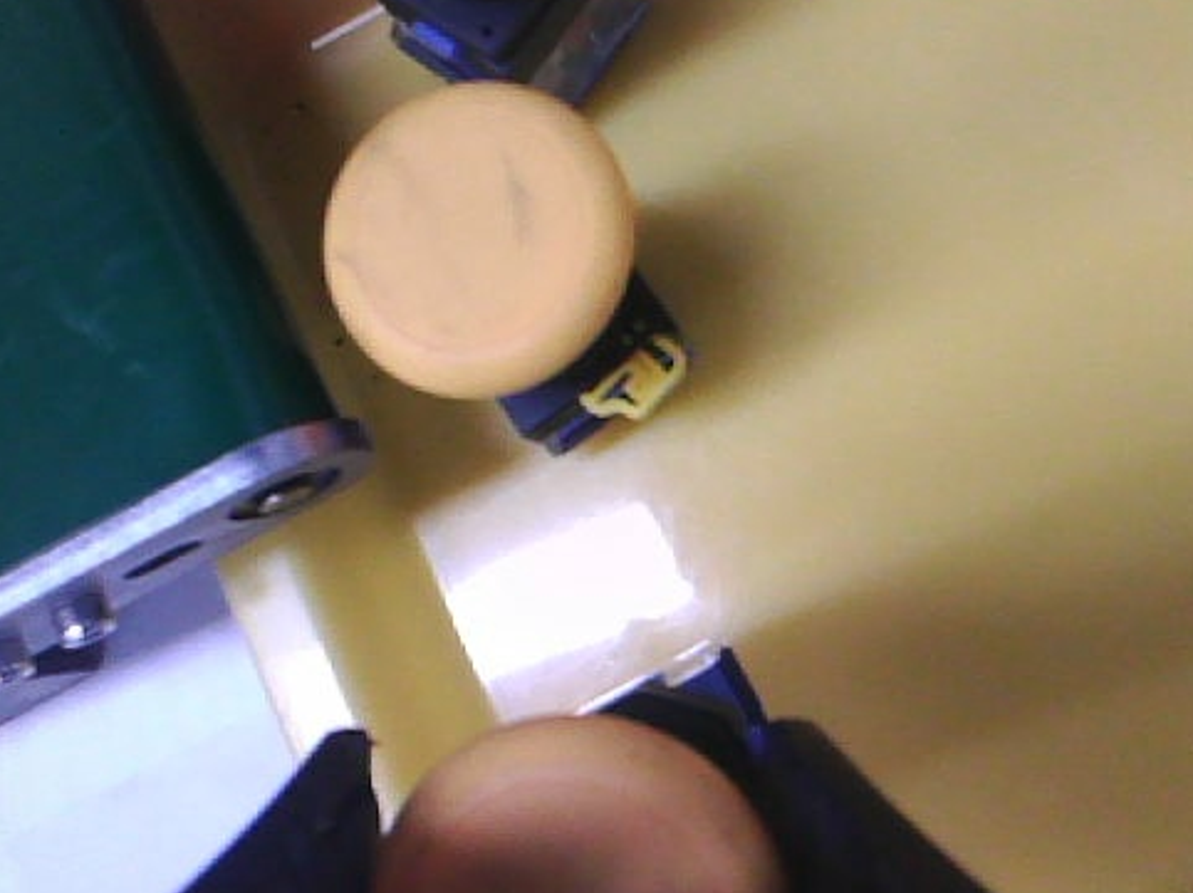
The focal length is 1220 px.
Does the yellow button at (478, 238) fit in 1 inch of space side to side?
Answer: No.
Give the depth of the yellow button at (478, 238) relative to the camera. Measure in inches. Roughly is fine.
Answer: 6
